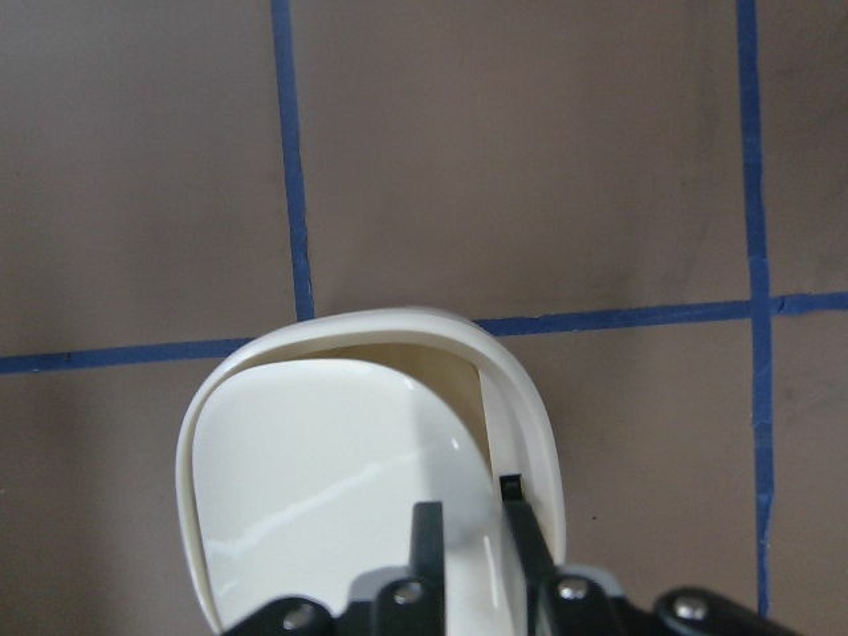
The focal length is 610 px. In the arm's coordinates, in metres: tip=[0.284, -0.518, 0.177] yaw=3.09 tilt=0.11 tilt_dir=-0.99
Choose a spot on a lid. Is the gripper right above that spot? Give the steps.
Lid: at (331, 477)
Where the gripper would land: (472, 509)
Offset right in the image ≈ -0.045 m
Offset up in the image ≈ 0.008 m
Image right, in the arm's axes = (cos(yaw), sin(yaw)) = (cos(3.09), sin(3.09)) = (-0.999, 0.052)
Image up, in the arm's axes = (-sin(yaw), cos(yaw)) = (-0.052, -0.999)
Move = offset right · image right + offset up · image up = -0.045 · (-0.999, 0.052) + 0.008 · (-0.052, -0.999) = (0.045, -0.010) m
Target = tip + move = (0.284, -0.518) + (0.045, -0.010) = (0.329, -0.528) m
Distance to move = √(0.045² + (-0.010)²) = 0.046 m
Lined up (within 0.02 m)? 0.046 ≥ 0.02, so no
